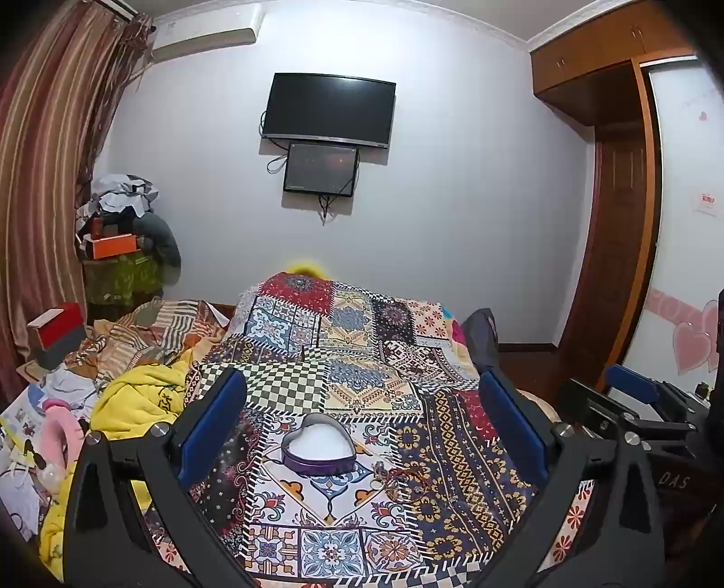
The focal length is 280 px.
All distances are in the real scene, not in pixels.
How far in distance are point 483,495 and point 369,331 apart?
2.027ft

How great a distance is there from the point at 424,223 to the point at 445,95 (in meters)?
0.871

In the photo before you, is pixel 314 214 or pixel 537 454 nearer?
pixel 537 454

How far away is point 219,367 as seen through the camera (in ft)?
1.625

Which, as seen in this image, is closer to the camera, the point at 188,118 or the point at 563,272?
the point at 188,118

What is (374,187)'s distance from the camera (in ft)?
5.034

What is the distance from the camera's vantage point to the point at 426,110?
140.6cm

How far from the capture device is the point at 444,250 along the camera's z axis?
1687 millimetres

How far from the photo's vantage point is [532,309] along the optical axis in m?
1.900

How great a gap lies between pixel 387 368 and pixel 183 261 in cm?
157.8

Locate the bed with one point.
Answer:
(362,353)

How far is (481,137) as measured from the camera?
1.478 metres

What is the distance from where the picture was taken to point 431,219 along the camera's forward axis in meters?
1.620

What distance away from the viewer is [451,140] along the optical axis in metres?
1.477

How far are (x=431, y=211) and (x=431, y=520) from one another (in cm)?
159.1

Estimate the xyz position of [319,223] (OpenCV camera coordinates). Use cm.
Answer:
(-25.6, -39.7, 157.3)

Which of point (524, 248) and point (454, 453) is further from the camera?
point (524, 248)

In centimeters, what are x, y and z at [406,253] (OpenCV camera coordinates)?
(26.1, -22.9, 167.6)

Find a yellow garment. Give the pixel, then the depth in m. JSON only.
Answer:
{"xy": [136, 398], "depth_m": 0.380}

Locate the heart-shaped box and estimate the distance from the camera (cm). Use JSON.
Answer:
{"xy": [319, 446], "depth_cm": 33.9}
